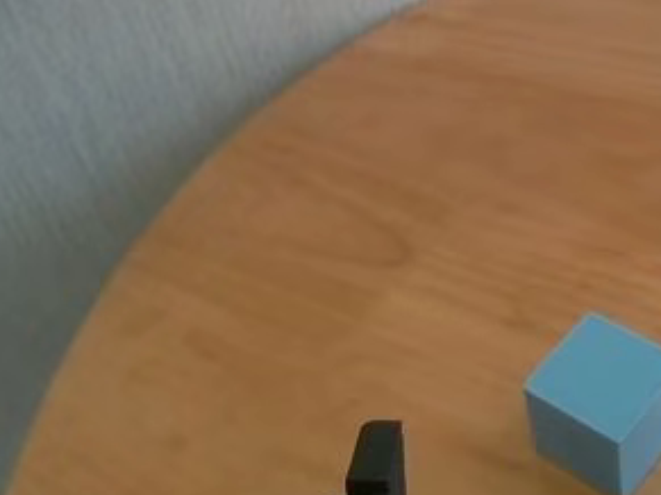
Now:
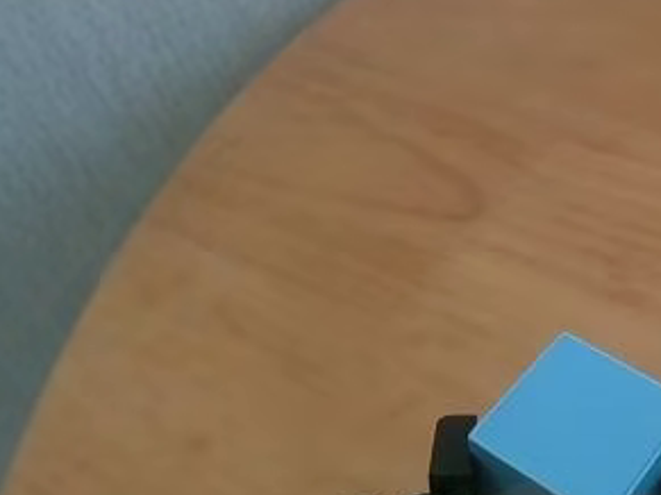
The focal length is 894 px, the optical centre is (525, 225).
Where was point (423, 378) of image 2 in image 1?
[361, 387]
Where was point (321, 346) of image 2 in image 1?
[278, 364]
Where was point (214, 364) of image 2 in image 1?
[189, 379]
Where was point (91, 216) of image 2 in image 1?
[64, 266]
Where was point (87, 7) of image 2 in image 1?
[75, 85]
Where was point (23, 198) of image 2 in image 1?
[5, 248]
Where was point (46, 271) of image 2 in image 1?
[19, 314]
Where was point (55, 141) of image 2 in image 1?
[38, 199]
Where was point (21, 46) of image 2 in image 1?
[16, 117]
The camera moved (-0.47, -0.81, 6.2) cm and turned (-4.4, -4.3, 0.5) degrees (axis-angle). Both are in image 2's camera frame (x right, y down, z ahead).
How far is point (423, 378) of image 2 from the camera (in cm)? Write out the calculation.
Match in image 1: (361, 387)
Lens distortion: small
Without the rotation = (361, 387) rotated by (4.4, 4.3, -0.5) degrees = (432, 317)
Parallax in y = 317 − 378 = -61 px
Pixels from centre = 317 − 225 = 92 px
Depth = (focal length × move down − pixels from centre × move ahead) / parallax = (894 × (-0.81) − 92 × 6.2) / (-61) = (-724.14 − 570.4) / (-61) = -1294.54 / (-61) = 21.2 cm
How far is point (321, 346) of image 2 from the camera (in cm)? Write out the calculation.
Match in image 1: (278, 364)
Lens distortion: small
Without the rotation = (278, 364) rotated by (4.4, 4.3, -0.5) degrees = (352, 294)
Parallax in y = 294 − 346 = -52 px
Pixels from centre = 294 − 225 = 69 px
Depth = (focal length × move down − pixels from centre × move ahead) / parallax = (894 × (-0.81) − 69 × 6.2) / (-52) = (-724.14 − 427.8) / (-52) = -1151.94 / (-52) = 22.2 cm
